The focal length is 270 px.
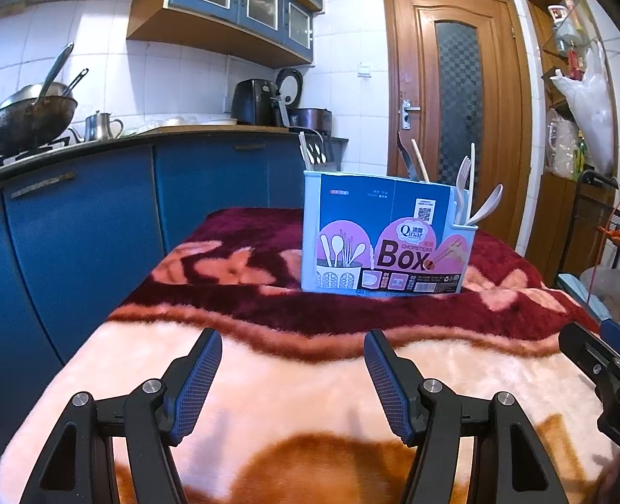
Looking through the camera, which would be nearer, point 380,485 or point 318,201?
point 380,485

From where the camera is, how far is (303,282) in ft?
0.899

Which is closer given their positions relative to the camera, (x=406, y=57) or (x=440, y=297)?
(x=440, y=297)

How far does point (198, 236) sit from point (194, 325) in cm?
22.8

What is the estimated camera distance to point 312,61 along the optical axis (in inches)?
55.53

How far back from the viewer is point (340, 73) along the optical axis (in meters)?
1.385

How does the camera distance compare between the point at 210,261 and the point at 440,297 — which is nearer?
the point at 440,297

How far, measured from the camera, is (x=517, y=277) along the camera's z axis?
0.312 metres

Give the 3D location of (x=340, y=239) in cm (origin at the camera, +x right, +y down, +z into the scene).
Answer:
(2.8, -1.1, 24.3)

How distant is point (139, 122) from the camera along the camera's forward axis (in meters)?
0.868

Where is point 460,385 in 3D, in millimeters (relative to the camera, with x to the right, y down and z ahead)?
(107, 91, 147)

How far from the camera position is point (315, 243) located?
0.252m

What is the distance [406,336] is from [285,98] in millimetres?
1591

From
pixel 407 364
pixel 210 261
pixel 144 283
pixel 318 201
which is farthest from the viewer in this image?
pixel 210 261

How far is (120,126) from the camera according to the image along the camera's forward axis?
0.733 metres

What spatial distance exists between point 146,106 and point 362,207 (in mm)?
1151

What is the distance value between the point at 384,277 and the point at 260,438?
185 mm

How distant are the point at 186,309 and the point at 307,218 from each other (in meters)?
0.142

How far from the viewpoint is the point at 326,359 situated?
17.7 centimetres

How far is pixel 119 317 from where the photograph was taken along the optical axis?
200 millimetres

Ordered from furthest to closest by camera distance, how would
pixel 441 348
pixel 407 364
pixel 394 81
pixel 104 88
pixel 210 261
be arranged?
1. pixel 394 81
2. pixel 104 88
3. pixel 210 261
4. pixel 441 348
5. pixel 407 364

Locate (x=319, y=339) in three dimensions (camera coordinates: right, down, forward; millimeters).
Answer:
(8, 66, 195)

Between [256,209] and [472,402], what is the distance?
54.0 centimetres
